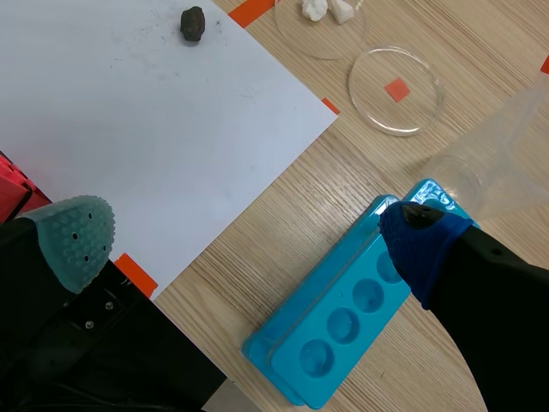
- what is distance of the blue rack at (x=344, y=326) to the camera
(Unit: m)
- around 0.208m
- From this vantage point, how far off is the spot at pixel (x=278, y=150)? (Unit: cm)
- around 27.5cm
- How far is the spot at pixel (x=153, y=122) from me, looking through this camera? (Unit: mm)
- around 263mm
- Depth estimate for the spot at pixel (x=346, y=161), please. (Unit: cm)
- around 28.4cm
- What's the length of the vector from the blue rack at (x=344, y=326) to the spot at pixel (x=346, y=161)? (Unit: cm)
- around 13.6cm
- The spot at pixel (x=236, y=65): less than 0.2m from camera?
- no
